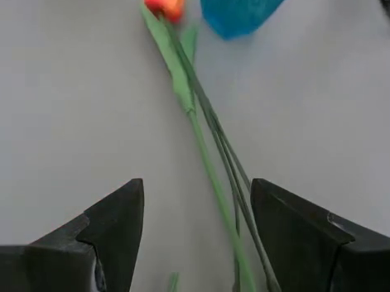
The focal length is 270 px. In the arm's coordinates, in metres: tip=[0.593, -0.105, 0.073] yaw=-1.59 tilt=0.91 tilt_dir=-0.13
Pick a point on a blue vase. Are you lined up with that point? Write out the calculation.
Blue vase: at (242, 11)
Where the gripper would land if it went straight down: (176, 230)
Error right in the image: about 0.051 m
Error up in the image: about 0.175 m
Image right, in the arm's axes = (cos(yaw), sin(yaw)) = (cos(-1.59), sin(-1.59)) = (-0.019, -1.000)
Image up, in the arm's axes = (-sin(yaw), cos(yaw)) = (1.000, -0.019)
Move = error right * image right + error up * image up = 0.051 * (-0.019, -1.000) + 0.175 * (1.000, -0.019) = (0.174, -0.054) m
New position = tip + move = (0.593, -0.105) + (0.174, -0.054) = (0.767, -0.159) m
Length of the move = sqrt(0.174^2 + (-0.054)^2) = 0.182 m
Lined up (within 0.02 m)? 0.182 >= 0.02, so no
